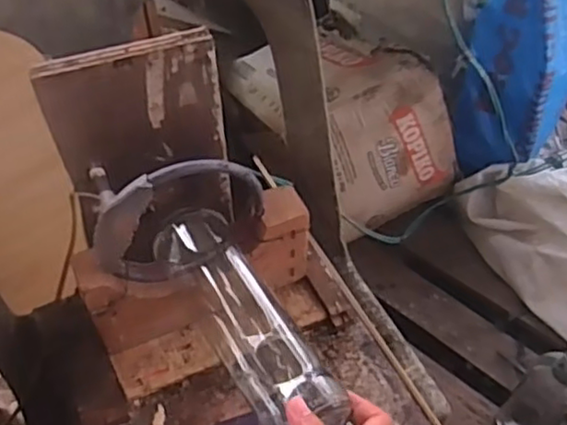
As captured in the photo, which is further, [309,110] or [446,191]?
[446,191]

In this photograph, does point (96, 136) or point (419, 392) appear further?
point (419, 392)

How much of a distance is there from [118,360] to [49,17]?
12.28 inches

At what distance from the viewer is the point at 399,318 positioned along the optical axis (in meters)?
1.038

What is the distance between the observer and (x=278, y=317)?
520mm

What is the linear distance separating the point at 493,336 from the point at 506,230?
187 millimetres

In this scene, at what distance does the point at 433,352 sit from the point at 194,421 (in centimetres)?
54.8

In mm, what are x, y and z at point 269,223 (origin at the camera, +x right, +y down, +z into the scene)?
(-12, 11, 594)

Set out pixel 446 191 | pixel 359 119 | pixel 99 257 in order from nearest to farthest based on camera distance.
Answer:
pixel 99 257, pixel 359 119, pixel 446 191

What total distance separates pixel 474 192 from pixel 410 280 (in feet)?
0.617

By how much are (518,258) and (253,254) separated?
577 millimetres

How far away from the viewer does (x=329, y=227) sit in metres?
0.732

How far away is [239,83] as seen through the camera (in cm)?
117.5

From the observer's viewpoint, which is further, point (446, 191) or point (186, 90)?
point (446, 191)

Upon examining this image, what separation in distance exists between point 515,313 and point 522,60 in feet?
1.305

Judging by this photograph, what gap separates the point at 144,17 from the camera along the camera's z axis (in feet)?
3.547

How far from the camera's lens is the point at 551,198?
3.229 feet

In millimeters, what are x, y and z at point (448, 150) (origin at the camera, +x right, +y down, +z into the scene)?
(277, -102, 1070)

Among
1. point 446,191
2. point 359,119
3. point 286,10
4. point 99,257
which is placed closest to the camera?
point 99,257

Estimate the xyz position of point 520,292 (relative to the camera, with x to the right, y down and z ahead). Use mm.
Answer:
(391, 132, 1026)

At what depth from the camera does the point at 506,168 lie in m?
1.056

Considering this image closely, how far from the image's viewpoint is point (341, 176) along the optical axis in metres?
1.006

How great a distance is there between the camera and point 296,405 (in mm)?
443
